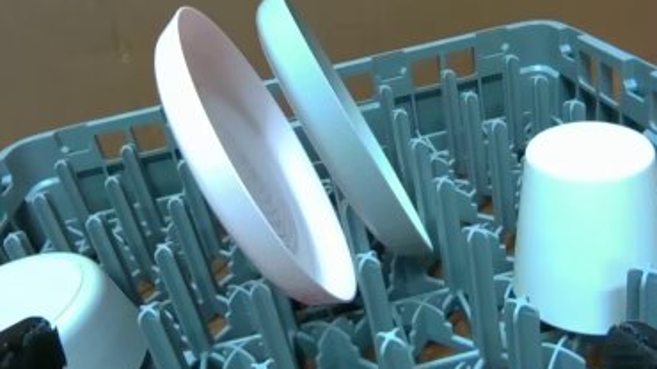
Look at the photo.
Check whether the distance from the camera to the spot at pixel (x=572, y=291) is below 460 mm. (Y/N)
Y.

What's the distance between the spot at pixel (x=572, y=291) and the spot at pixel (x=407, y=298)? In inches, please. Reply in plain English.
The spot at pixel (x=572, y=291) and the spot at pixel (x=407, y=298) are 4.1 in apart.

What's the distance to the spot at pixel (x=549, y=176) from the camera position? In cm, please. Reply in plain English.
From where the picture was taken, the spot at pixel (x=549, y=176) is about 26.4 cm away.

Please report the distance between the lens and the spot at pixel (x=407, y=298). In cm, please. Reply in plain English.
The spot at pixel (x=407, y=298) lies at roughly 35.2 cm from the camera.

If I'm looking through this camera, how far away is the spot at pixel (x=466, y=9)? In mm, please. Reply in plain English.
The camera is separated from the spot at pixel (x=466, y=9) by 587 mm.

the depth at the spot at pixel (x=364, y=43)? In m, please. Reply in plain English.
The z-distance from the camera to the spot at pixel (x=364, y=43) is 0.594 m.

